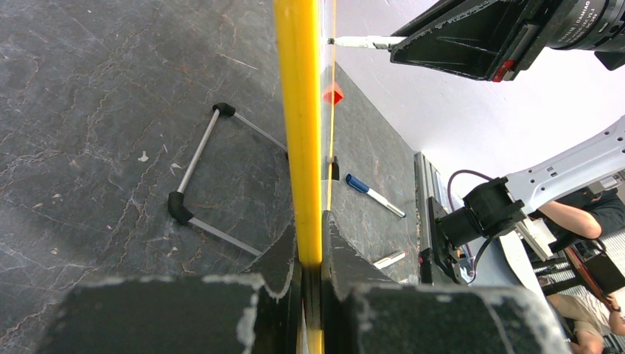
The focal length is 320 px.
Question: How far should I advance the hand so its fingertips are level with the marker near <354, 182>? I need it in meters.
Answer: Close to 0.209 meters.

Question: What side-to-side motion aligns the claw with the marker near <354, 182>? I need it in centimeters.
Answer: Just about 5.7 centimeters right.

